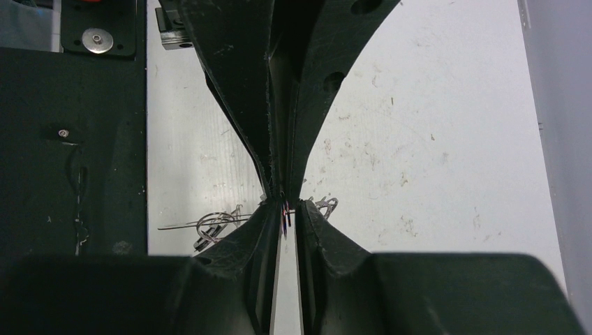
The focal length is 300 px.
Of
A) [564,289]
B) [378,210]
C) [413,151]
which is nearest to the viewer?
[378,210]

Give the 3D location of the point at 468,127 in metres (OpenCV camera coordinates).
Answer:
(0.305, -0.069, 0.524)

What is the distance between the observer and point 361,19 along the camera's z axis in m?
0.081

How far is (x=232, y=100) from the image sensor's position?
0.099 meters

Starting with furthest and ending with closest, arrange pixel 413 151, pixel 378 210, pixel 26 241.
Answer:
pixel 413 151
pixel 378 210
pixel 26 241

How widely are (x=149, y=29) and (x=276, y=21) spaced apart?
0.336m

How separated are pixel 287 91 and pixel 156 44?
32.0 cm

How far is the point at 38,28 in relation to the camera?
1.033 ft

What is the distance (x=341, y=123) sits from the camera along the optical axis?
1.418 ft

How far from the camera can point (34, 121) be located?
0.984 feet

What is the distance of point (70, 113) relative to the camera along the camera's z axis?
312 mm

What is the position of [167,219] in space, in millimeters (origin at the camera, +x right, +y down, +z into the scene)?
(-139, 58, 334)

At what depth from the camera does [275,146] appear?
0.124 metres

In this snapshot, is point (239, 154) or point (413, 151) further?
point (413, 151)

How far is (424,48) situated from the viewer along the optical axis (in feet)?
1.681

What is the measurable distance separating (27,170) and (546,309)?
388 mm

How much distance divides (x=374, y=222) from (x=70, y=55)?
1.372 feet

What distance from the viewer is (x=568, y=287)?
56.9 cm

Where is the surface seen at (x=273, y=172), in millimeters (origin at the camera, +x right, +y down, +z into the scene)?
(-9, 2, 131)

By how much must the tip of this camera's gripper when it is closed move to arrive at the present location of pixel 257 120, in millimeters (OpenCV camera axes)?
(-10, -35, -40)

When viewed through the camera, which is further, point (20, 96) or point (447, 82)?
point (447, 82)

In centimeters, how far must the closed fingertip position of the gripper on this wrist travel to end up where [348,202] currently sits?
28.1

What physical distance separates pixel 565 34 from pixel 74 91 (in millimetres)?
834

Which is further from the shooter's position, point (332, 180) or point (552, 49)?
point (552, 49)

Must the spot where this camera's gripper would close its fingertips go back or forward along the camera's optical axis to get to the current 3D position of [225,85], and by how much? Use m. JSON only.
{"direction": "back", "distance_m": 0.057}

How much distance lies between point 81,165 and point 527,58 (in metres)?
0.798

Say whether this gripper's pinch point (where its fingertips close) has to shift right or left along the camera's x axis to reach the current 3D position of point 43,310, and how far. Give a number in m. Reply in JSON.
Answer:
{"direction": "left", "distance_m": 0.022}
